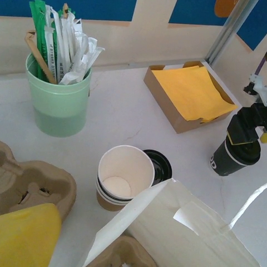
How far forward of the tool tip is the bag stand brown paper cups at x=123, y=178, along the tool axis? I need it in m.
0.285 m
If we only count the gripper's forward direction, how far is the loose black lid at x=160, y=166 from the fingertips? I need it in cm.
33.1 cm
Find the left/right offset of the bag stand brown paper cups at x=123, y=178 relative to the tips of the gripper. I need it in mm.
left by 87 mm
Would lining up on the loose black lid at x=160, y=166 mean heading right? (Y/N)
N
